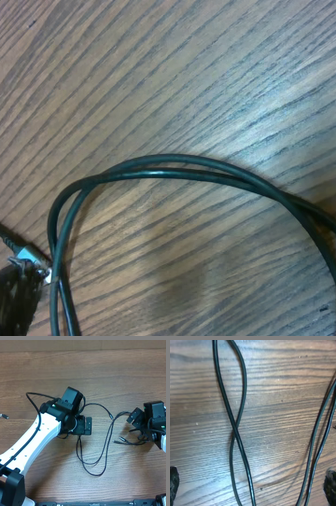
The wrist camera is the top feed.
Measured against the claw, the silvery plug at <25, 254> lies left.
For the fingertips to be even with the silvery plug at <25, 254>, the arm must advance 75 mm.
